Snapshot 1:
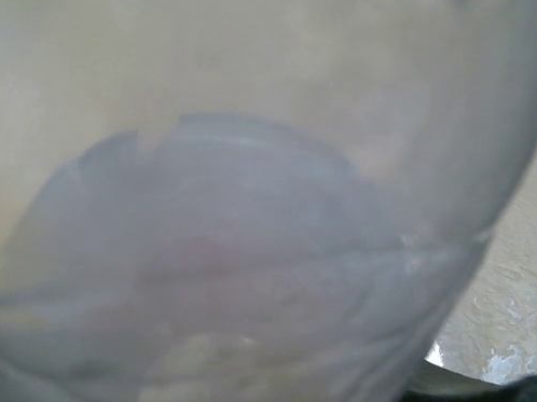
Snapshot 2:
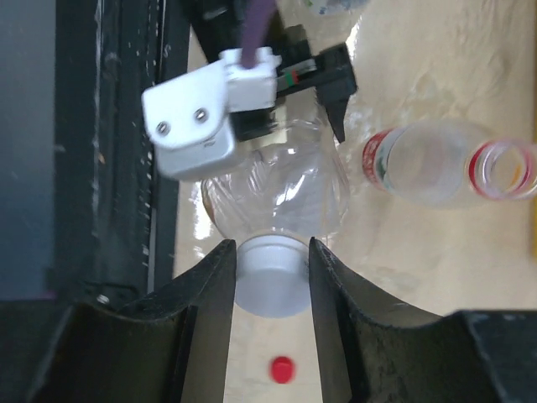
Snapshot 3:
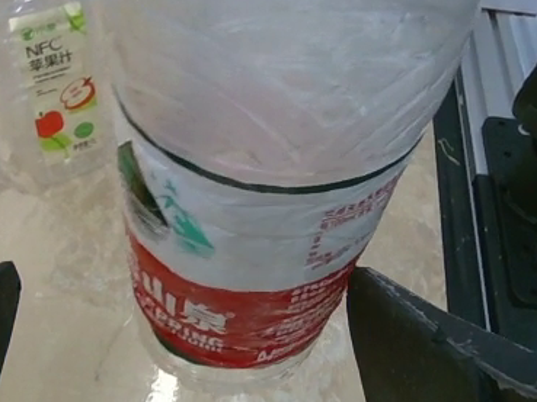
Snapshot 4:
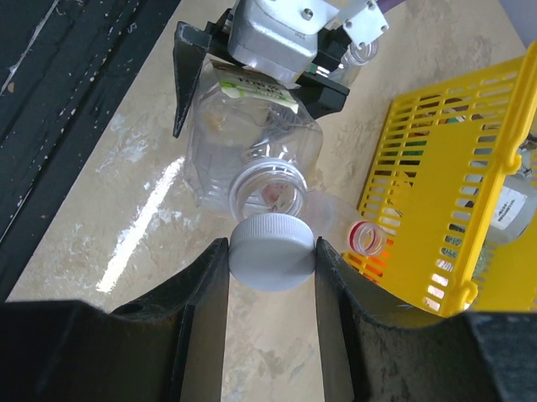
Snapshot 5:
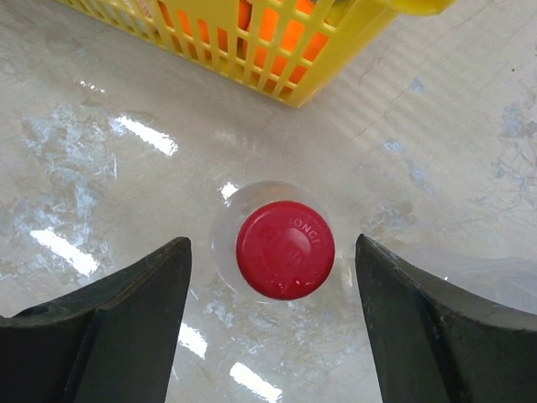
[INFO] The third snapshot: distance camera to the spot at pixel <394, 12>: 0.071 m
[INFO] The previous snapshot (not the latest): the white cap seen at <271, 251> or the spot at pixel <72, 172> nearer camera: the white cap seen at <271, 251>
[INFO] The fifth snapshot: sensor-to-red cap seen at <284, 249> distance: 0.115 m
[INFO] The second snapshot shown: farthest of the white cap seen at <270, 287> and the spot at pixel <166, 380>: the white cap seen at <270, 287>
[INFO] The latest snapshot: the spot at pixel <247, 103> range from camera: 0.349 m
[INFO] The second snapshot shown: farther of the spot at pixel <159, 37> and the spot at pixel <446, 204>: the spot at pixel <159, 37>
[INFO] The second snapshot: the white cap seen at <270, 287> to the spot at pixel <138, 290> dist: 0.302 m
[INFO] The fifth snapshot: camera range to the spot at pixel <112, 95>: 0.339 m
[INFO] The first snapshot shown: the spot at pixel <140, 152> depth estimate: 0.245 m
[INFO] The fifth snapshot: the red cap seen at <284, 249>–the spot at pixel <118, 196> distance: 0.259 m
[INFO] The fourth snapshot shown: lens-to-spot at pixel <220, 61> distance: 0.235 m
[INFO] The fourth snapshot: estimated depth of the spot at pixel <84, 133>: 0.380 m
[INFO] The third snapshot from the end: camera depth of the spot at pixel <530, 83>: 0.404 m
